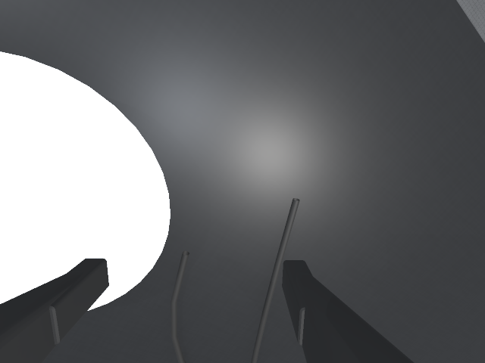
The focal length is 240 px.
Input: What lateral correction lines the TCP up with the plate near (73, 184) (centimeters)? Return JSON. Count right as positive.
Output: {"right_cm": -7.8}
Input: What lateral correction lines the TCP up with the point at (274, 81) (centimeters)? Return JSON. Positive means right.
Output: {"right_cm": 3.9}
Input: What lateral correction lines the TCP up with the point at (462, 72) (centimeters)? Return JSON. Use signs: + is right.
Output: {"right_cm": 16.5}
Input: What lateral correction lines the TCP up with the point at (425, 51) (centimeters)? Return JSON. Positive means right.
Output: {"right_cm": 13.4}
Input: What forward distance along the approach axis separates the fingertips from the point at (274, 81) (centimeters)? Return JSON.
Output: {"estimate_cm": 5.7}
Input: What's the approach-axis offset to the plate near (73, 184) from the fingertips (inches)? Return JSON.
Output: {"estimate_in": 1.8}
